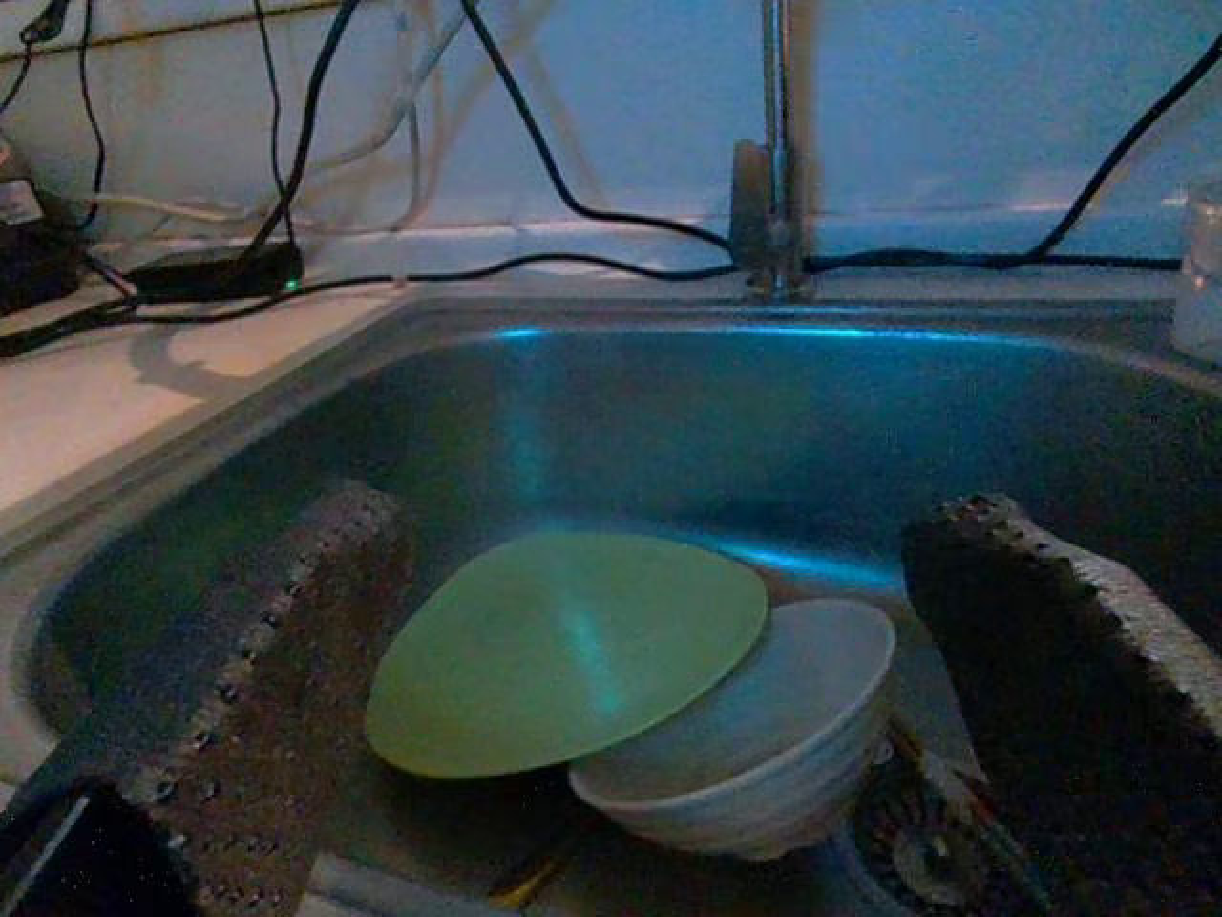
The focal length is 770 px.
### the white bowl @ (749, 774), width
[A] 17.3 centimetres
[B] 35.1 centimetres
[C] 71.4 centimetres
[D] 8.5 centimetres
D

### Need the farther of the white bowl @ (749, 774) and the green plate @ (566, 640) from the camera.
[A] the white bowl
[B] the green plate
B

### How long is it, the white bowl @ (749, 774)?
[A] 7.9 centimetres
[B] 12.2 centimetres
B

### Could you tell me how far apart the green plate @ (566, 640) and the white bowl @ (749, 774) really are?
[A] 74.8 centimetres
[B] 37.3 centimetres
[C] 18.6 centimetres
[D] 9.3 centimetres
C

